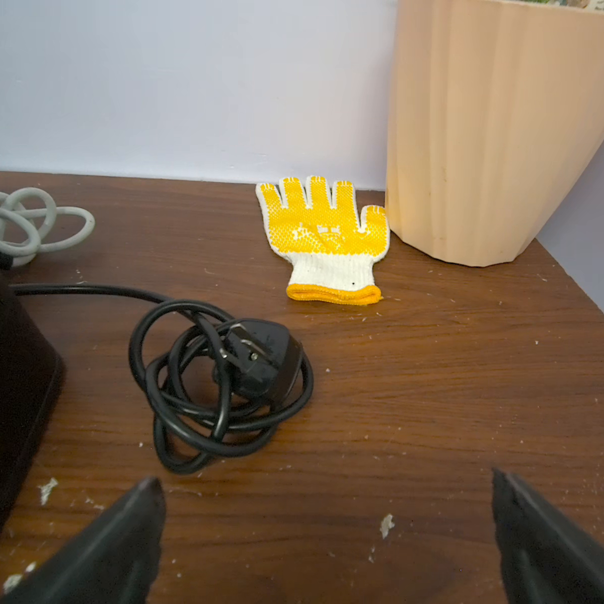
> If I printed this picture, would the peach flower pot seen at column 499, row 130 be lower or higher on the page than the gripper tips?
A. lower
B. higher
B
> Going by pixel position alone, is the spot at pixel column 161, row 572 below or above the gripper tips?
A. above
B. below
B
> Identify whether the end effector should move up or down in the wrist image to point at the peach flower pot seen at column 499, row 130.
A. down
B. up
B
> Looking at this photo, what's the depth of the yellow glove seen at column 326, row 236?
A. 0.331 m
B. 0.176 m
A
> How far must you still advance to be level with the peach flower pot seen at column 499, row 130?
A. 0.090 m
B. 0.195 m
B
